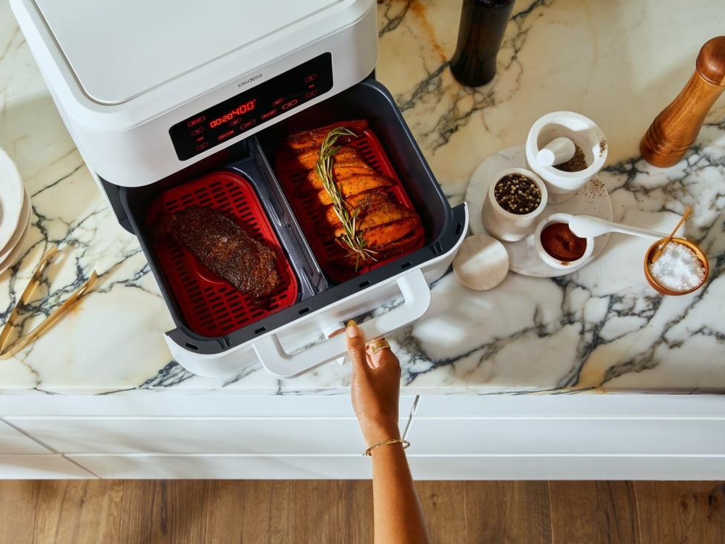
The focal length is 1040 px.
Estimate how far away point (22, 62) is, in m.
1.395
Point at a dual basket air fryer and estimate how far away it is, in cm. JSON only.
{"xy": [281, 224], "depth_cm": 122.2}
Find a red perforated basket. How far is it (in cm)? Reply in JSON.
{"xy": [204, 283], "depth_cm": 121.1}
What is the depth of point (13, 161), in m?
1.297
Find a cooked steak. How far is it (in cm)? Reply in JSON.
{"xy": [223, 248], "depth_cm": 119.0}
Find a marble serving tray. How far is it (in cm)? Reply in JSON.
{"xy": [524, 246], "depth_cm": 125.2}
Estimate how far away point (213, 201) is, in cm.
125.6
